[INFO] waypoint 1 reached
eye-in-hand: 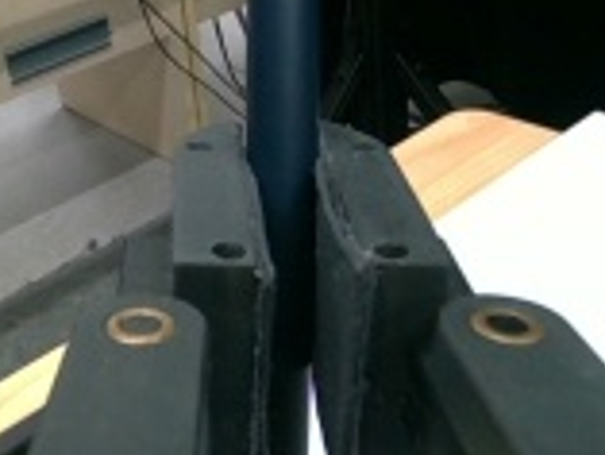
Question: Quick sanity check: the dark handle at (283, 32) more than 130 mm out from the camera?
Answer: no

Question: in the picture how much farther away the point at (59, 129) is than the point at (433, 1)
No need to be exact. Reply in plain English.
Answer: Just about 525 mm.

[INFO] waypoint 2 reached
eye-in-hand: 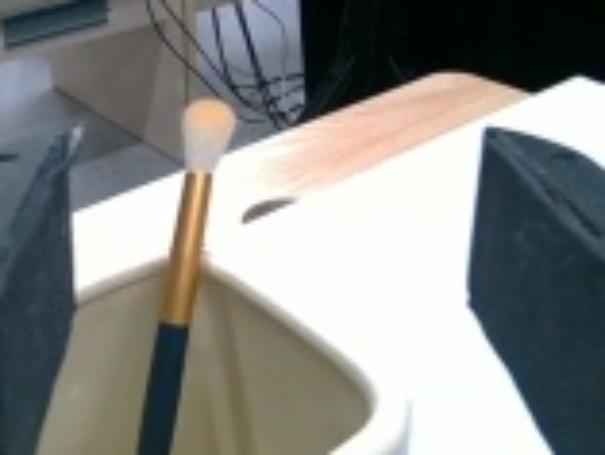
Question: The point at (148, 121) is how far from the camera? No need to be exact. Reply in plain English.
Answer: 1803 mm or so.

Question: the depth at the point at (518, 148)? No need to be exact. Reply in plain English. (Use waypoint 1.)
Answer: Around 586 mm.

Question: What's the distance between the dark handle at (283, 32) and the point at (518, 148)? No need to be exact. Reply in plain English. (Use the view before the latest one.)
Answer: Roughly 512 mm in a straight line.

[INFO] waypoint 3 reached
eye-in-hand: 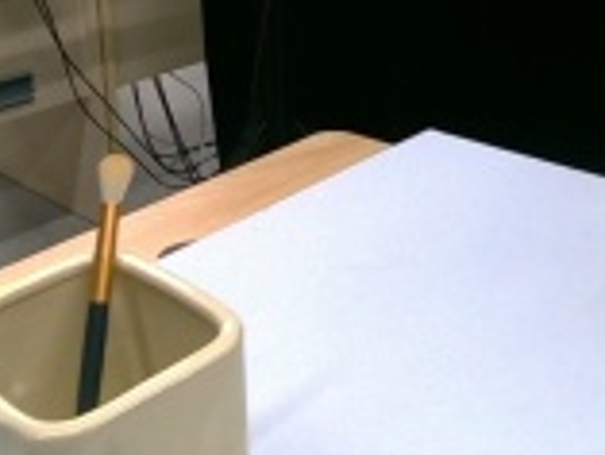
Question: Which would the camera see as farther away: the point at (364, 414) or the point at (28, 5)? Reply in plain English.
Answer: It's the point at (28, 5).

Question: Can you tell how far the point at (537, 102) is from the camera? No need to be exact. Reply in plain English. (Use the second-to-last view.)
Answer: The point at (537, 102) sits about 548 mm away.

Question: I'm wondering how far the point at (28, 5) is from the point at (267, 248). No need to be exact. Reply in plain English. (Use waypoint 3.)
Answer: Roughly 1155 mm.

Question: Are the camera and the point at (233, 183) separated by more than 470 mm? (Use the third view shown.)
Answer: yes

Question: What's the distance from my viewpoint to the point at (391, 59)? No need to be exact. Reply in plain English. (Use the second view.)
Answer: Roughly 1505 mm.

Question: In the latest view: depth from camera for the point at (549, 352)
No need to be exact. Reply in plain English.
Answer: It's 437 mm away.

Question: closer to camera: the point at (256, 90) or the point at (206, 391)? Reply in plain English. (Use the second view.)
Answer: The point at (206, 391) is nearer the lens.

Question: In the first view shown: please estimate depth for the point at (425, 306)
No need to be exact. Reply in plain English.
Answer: Maybe 81 mm.

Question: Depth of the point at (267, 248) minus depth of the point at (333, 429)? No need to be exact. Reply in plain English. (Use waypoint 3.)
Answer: By about 143 mm.

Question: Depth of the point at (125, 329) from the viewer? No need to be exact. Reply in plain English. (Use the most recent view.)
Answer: Roughly 308 mm.

